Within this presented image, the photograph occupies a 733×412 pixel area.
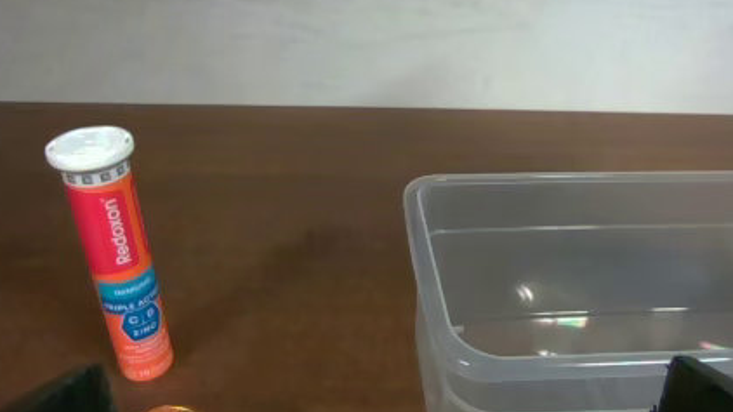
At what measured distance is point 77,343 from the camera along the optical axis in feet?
1.089

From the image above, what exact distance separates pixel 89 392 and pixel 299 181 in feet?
1.315

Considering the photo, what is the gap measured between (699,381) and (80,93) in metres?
0.662

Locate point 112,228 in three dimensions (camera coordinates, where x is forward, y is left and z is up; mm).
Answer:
(256, 113, -10)

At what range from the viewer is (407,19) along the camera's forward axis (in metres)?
0.579

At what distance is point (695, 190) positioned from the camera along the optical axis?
307 millimetres

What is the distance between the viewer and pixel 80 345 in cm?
33.2

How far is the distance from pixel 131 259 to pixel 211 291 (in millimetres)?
106

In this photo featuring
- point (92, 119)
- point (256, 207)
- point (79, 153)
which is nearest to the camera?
point (79, 153)

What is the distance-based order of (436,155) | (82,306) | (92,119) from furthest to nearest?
(92,119), (436,155), (82,306)

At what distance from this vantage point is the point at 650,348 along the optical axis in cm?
33.0

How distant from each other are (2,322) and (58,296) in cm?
3.2

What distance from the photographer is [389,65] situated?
23.76 inches

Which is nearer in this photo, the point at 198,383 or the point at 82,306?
the point at 198,383

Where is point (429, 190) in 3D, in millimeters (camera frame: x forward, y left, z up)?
(296, -34, 8)

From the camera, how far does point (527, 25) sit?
58.1 cm

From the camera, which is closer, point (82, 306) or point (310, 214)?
point (82, 306)

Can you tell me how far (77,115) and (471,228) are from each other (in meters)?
0.468

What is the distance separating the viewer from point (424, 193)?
296mm

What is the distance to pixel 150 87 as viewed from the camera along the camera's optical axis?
617 millimetres

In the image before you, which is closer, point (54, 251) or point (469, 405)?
point (469, 405)

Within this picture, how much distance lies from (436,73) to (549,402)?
0.450m

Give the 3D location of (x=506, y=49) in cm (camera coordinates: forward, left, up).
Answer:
(59.4, -15.0, 16.8)
